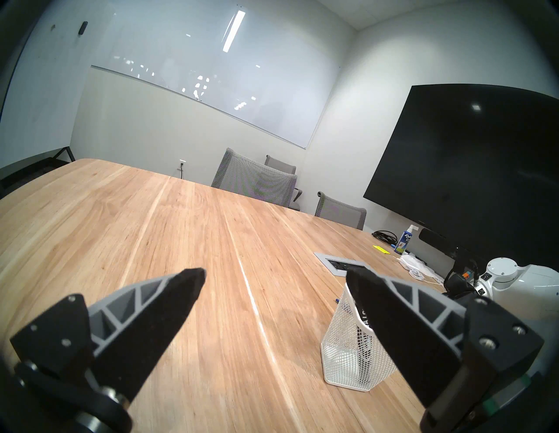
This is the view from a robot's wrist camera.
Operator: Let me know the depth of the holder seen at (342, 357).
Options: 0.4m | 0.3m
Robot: 0.3m
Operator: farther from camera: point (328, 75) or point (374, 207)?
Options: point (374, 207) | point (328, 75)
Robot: point (328, 75)
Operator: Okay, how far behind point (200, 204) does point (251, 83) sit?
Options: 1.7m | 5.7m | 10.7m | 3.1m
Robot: 1.7m
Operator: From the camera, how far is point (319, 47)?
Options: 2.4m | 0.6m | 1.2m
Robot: 2.4m
